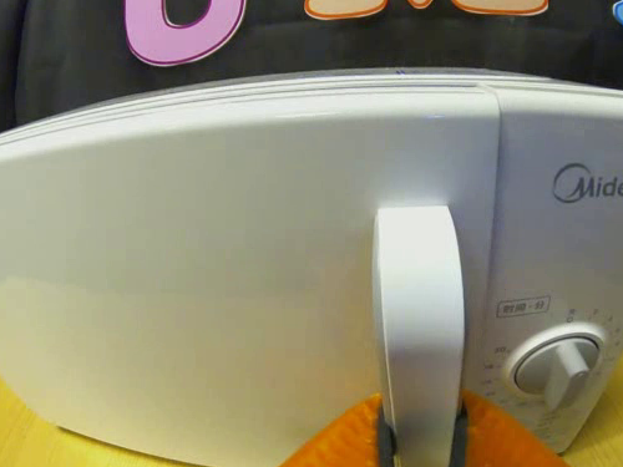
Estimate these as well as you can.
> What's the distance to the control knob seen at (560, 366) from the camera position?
11.7 centimeters.
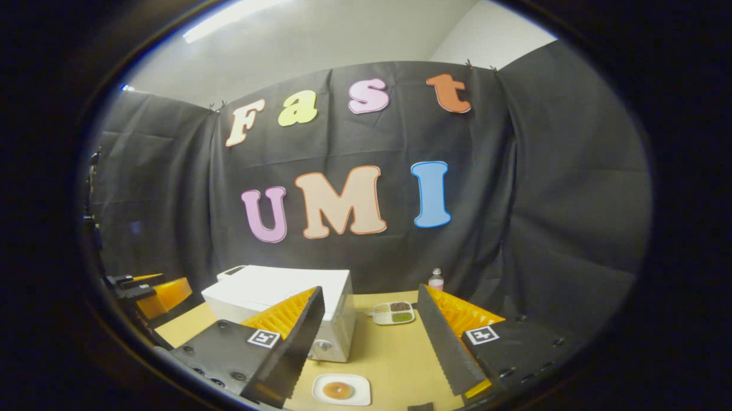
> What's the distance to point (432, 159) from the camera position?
73.4 centimeters.
